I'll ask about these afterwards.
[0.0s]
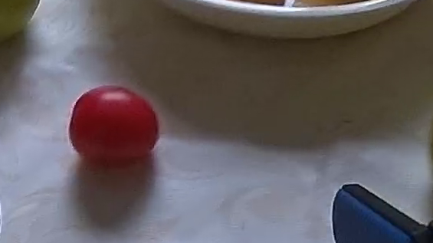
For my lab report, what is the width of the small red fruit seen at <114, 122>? 1.3 inches
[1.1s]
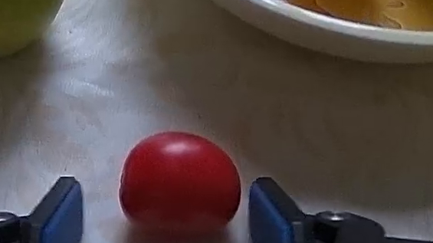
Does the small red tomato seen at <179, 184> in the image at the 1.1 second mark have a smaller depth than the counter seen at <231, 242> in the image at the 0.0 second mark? yes
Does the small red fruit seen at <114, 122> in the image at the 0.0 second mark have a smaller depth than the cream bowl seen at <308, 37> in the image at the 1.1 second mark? no
